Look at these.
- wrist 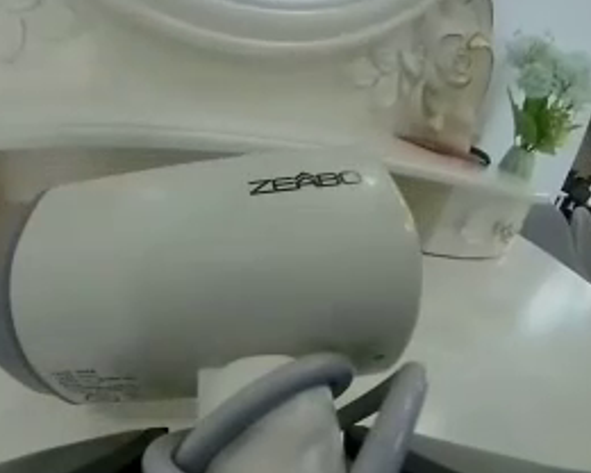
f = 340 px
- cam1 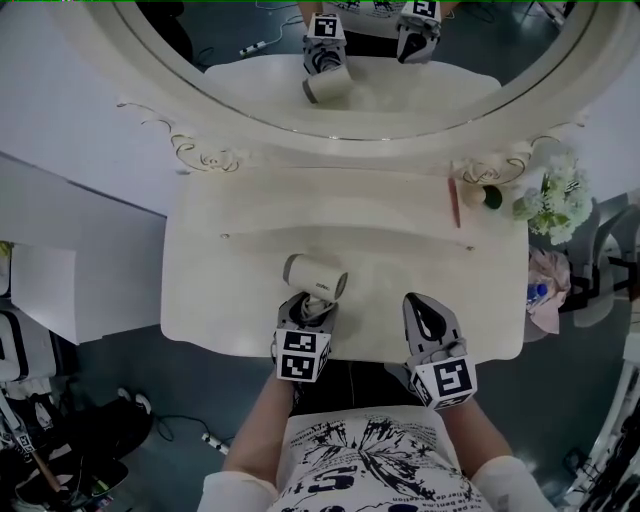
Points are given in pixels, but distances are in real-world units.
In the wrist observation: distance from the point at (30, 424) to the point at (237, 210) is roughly 12.8 cm
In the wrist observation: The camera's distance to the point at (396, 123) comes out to 38.4 cm.
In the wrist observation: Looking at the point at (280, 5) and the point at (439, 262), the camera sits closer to the point at (280, 5).
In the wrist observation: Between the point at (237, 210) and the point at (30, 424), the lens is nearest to the point at (237, 210).
